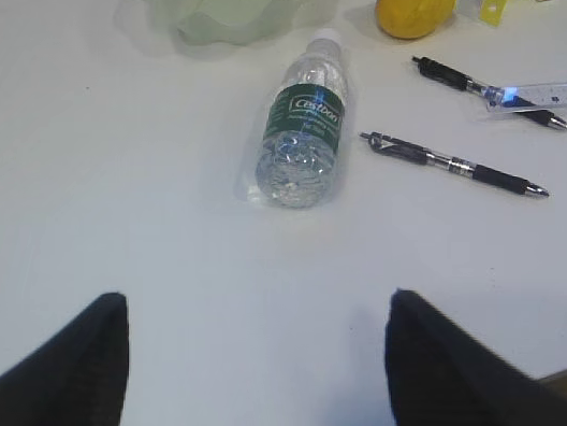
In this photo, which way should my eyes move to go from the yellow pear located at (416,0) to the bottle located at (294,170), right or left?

Left

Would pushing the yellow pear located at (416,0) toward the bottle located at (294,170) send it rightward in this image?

No

